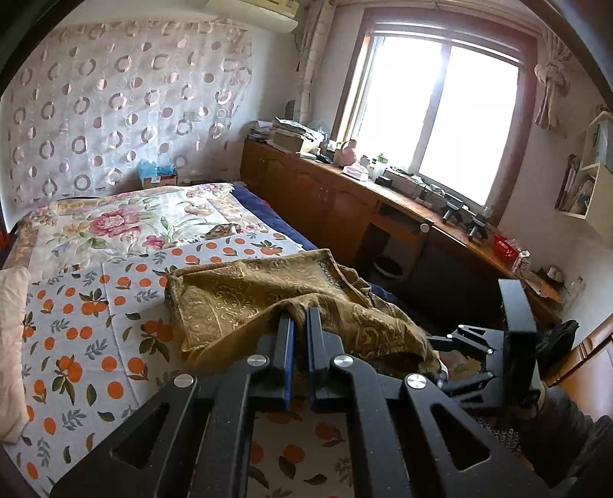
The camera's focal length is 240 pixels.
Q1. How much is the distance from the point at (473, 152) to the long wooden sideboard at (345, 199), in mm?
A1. 1000

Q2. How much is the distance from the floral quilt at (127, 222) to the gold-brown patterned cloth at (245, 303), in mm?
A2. 927

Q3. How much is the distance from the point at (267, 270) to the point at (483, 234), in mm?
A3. 1295

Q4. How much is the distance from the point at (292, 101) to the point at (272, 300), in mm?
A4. 2343

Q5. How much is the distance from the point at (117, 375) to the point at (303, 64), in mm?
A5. 2398

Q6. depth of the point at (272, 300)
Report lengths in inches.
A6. 11.9

